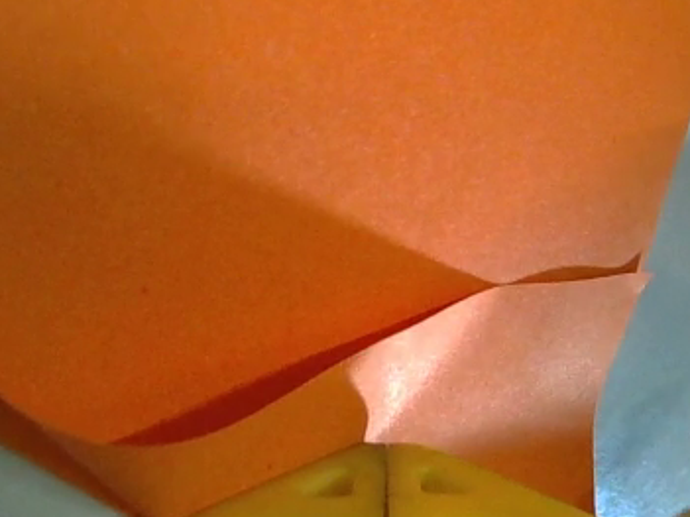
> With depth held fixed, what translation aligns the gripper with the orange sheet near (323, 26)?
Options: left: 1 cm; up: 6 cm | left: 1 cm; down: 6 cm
left: 1 cm; up: 6 cm
